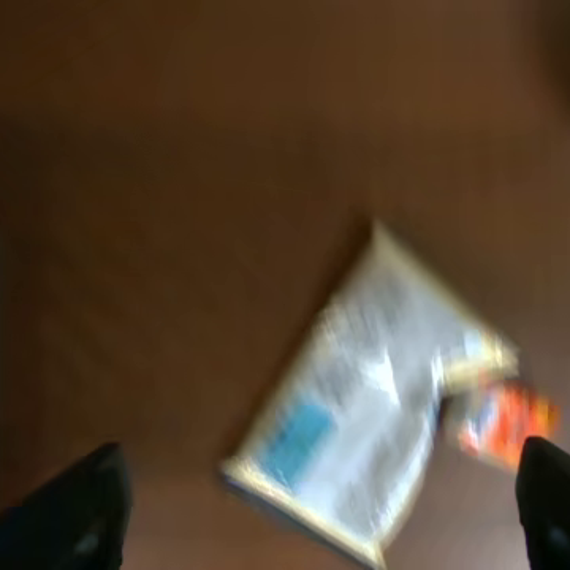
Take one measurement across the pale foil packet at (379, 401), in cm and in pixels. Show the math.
Actual size: about 19.5 cm
Edge pixels: (301, 523), (449, 293)
Apparent size = sqrt((449 - 301)^2 + (523 - 293)^2) = 274 px
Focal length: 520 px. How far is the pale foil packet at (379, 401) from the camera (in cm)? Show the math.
Distance = focal length * actual size / apparent size = 520 * 19.5 / 274 = 37.0 cm
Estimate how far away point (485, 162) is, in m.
0.412
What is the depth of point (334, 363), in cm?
37.6
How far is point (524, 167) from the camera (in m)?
0.415
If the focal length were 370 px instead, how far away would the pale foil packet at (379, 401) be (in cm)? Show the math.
Distance = focal length * actual size / apparent size = 370 * 19.5 / 274 = 26.3 cm
